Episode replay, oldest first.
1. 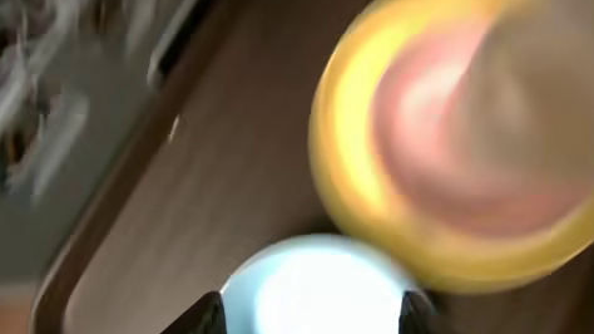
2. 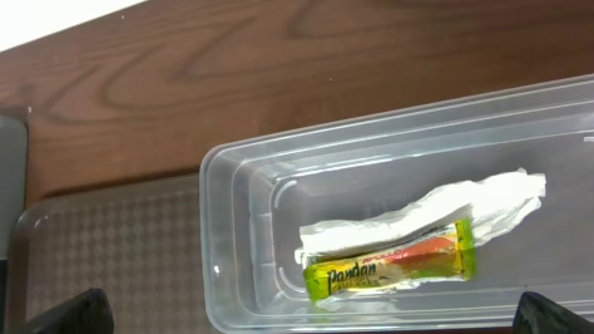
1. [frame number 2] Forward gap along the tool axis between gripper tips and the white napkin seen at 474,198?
0.205 m
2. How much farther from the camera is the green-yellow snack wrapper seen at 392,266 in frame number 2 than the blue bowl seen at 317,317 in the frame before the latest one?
0.073 m
